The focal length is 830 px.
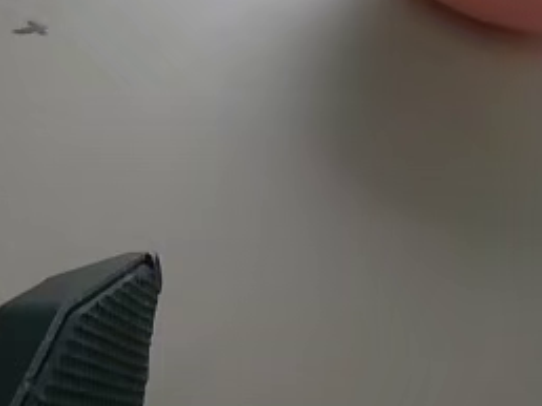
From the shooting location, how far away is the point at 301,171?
20.8 centimetres

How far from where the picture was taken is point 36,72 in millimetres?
222

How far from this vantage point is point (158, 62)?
0.764ft

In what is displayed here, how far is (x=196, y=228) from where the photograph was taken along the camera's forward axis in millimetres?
190

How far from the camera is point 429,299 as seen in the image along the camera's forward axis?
0.183 metres

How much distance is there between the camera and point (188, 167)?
204mm

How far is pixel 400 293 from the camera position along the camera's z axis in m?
0.183

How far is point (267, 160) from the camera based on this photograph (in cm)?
21.0

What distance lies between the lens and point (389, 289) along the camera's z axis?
184 mm
